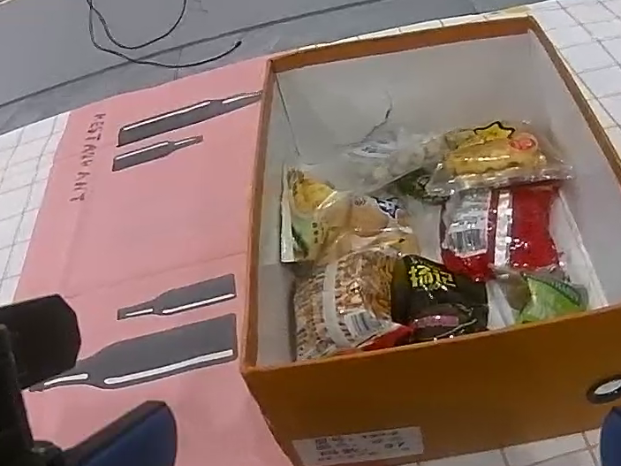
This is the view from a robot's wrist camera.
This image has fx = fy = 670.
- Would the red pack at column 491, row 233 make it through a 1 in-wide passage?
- Nope.
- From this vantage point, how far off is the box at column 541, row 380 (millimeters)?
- 319 mm.
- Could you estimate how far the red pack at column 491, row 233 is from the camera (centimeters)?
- 44.4 cm.
